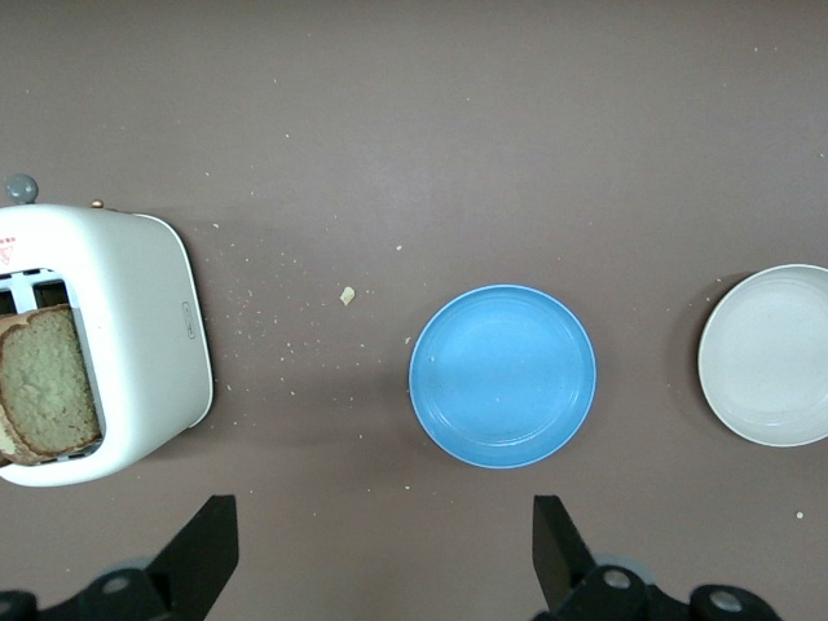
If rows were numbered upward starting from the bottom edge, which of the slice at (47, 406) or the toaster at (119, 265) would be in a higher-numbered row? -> the toaster
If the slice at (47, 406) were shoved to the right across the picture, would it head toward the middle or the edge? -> the middle
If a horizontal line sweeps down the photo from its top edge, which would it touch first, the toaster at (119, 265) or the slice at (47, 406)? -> the toaster
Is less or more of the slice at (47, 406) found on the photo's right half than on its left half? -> less
